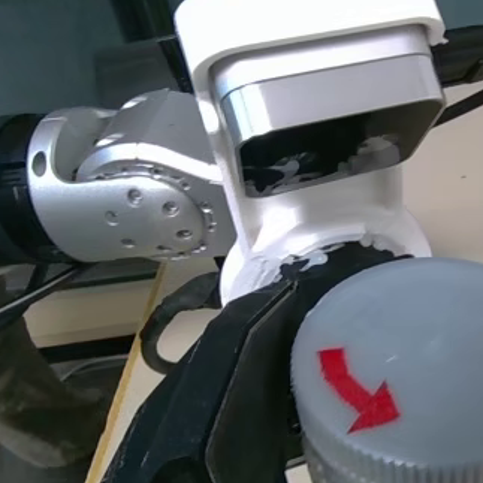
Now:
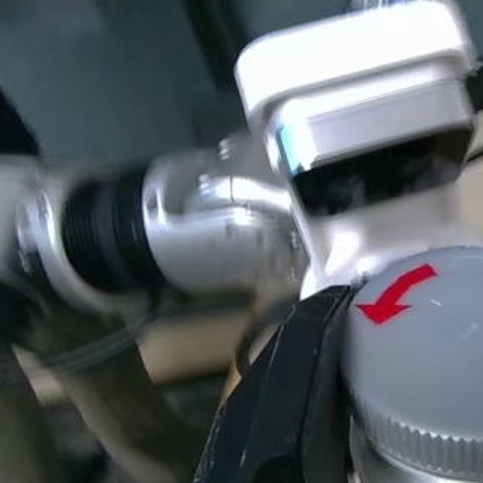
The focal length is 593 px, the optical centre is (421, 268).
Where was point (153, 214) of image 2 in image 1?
[39, 174]
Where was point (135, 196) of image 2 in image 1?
[18, 154]
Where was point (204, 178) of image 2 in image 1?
[104, 137]
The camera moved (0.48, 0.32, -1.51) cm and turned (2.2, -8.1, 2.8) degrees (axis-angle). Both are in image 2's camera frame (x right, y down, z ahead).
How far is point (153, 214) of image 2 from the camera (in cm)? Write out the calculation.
Same point in image 1: (39, 174)
Lens distortion: small
Without the rotation = (39, 174) rotated by (-2.2, 8.1, -2.8) degrees = (147, 219)
Disparity in x = 147 - 153 = -6 px, too small to triangulate
Depth ≈ 21.3 cm
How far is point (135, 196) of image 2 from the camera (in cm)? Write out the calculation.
Same point in image 1: (18, 154)
Lens distortion: small
Without the rotation = (18, 154) rotated by (-2.2, 8.1, -2.8) degrees = (128, 202)
Disparity in x = 128 - 135 = -7 px, too small to triangulate
Depth ≈ 21.7 cm
